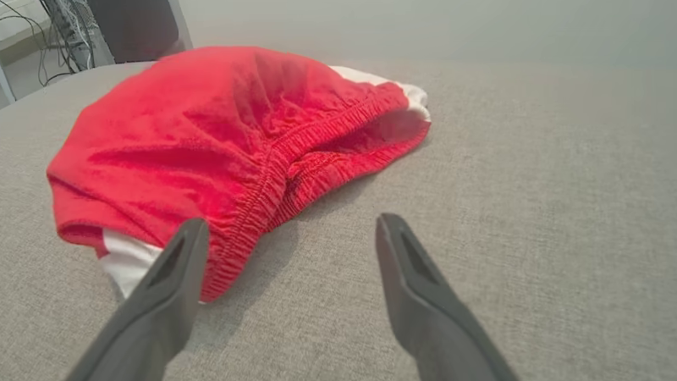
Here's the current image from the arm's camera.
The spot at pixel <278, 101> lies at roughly 24.3 cm from the camera.
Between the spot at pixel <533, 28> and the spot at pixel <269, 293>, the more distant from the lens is the spot at pixel <533, 28>.
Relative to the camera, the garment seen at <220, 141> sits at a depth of 18.6 cm.
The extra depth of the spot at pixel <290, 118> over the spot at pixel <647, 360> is 8.0 cm.
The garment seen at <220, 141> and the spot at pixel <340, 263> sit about 8.3 cm from each other.
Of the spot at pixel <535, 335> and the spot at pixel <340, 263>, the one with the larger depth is the spot at pixel <340, 263>.
